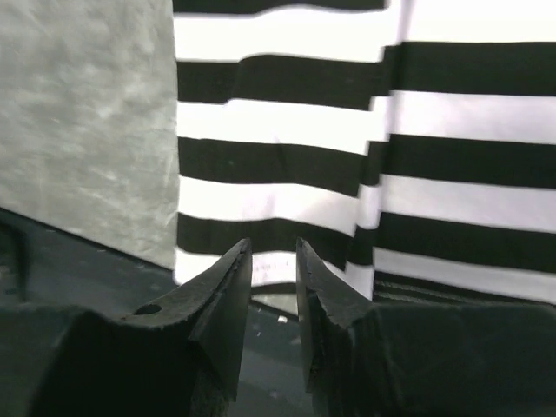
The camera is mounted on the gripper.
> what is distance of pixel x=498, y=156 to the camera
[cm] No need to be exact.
~15 cm
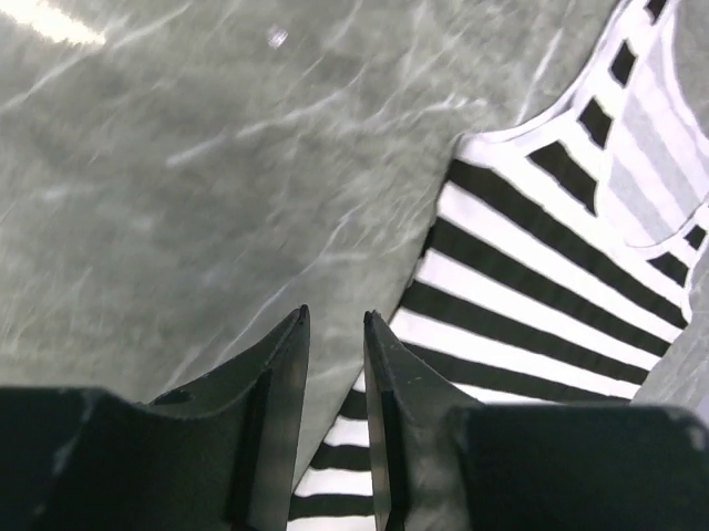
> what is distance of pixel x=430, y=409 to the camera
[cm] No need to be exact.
~7 cm
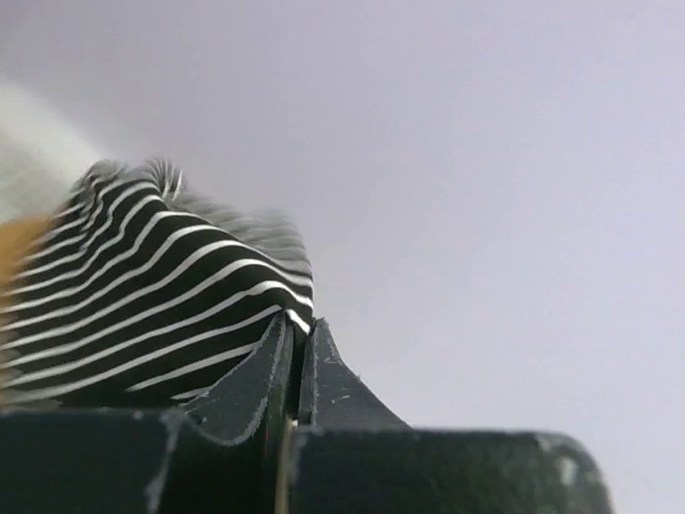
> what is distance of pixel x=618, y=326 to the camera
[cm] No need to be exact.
~33 cm
